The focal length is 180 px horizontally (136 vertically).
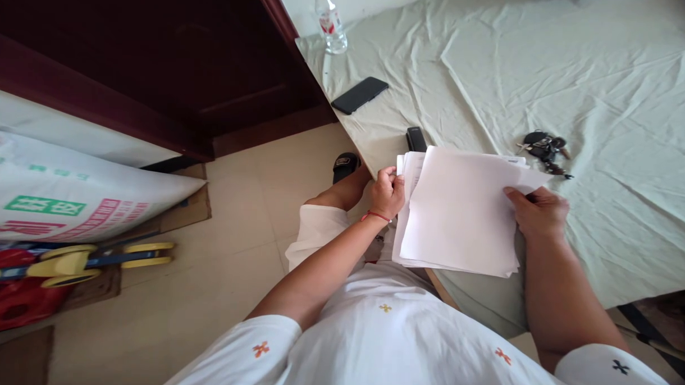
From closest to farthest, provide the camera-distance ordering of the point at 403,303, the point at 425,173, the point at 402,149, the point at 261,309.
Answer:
1. the point at 403,303
2. the point at 261,309
3. the point at 425,173
4. the point at 402,149

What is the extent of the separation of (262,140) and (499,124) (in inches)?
55.99

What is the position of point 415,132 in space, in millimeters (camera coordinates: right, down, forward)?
(162, -174, 365)

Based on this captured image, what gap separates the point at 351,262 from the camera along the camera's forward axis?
12.26 inches

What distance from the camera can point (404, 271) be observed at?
1.321 feet

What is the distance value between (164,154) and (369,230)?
1487 mm

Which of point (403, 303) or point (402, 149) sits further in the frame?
point (402, 149)

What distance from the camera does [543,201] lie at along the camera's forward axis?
0.235 m

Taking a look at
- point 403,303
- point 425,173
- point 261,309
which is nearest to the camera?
point 403,303

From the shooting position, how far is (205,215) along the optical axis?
1.261m

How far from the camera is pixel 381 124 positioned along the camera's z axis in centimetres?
44.6

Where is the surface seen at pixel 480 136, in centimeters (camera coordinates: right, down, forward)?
(32.6, -17.5, 36.2)

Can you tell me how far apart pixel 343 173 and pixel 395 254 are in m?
0.729

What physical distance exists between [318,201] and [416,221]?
328 mm

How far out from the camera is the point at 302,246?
51.7 centimetres

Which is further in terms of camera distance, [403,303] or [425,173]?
[425,173]

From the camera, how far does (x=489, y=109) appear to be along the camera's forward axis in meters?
0.374

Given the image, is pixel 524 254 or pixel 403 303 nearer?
pixel 403 303

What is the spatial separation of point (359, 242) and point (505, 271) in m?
0.267

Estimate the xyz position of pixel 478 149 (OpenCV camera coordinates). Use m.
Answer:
(0.314, -0.133, 0.356)

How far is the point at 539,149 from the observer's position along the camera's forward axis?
0.310 metres

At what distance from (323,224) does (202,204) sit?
112.6 centimetres

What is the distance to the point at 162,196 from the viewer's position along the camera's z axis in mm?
1221
